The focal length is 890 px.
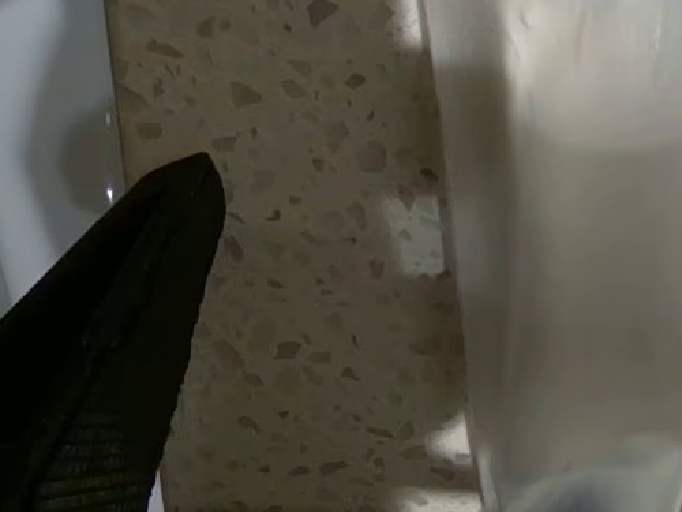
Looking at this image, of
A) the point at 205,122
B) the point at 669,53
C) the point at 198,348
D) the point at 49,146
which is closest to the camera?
the point at 669,53

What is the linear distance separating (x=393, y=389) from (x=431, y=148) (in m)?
0.045

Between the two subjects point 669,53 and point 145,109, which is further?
point 145,109

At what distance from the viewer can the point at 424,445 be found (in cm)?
15.5

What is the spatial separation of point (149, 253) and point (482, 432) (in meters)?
0.064

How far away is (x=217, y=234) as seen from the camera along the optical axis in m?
0.129

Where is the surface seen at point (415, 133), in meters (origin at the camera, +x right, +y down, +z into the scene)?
(0.011, -0.017, 0.124)

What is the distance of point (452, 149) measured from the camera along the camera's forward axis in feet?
0.400

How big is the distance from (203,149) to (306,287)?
0.087 ft

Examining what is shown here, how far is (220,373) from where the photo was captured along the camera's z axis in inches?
5.98

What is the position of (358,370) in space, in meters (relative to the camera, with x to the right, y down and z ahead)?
(0.004, 0.019, 0.148)

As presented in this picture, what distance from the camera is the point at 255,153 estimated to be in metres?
0.129

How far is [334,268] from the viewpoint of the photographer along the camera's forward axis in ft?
0.451

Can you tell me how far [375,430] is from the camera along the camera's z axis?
155mm

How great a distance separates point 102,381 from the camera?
0.091 metres

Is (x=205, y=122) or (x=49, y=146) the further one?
(x=49, y=146)

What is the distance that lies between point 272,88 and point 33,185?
1.013ft
